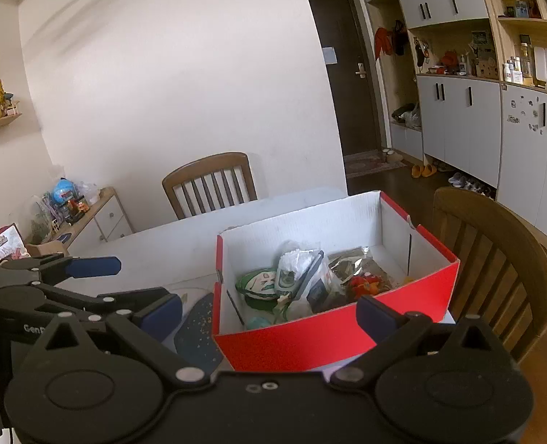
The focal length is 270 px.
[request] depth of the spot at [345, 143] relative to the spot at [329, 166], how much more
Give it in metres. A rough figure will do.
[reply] 1.52 m
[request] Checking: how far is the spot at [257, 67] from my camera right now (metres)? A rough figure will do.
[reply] 1.19 m
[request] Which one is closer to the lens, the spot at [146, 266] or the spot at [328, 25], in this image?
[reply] the spot at [146, 266]
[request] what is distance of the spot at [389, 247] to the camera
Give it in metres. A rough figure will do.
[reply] 0.44 m
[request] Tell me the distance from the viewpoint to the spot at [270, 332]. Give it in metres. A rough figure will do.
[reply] 0.24 m
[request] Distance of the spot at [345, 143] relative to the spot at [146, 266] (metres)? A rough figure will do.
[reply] 2.87 m
